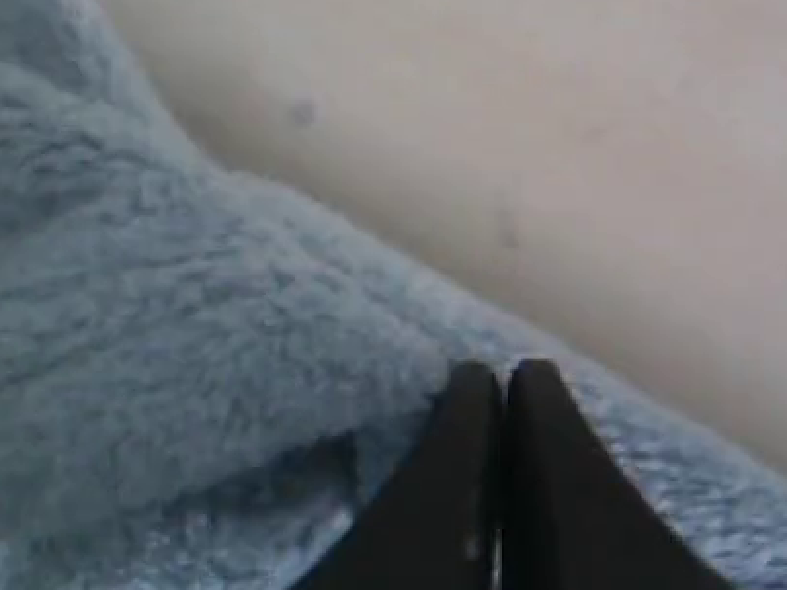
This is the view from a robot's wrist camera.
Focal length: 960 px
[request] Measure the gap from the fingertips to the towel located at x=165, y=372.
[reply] 4.7 centimeters
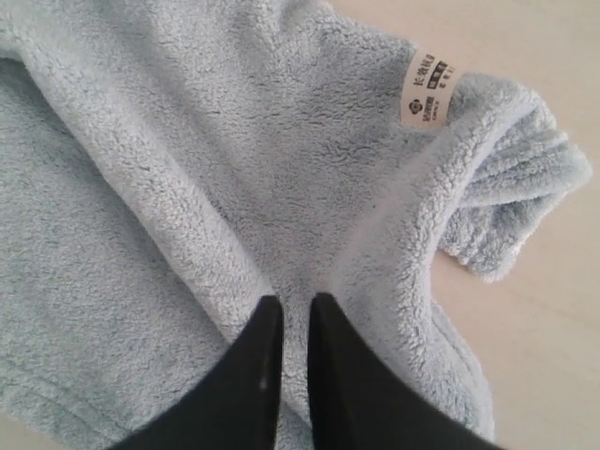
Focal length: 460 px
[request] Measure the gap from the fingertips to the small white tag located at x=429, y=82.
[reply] 12.7 centimeters
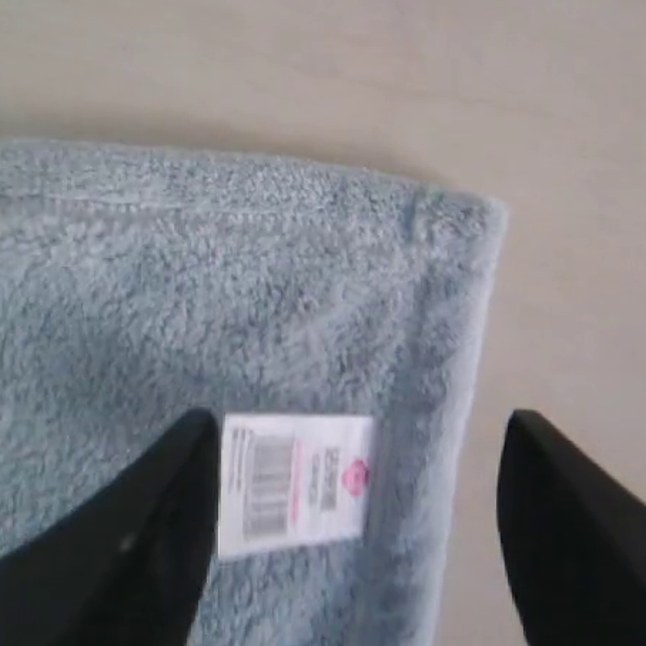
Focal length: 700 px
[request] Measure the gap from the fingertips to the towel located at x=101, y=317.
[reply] 9.3 centimeters
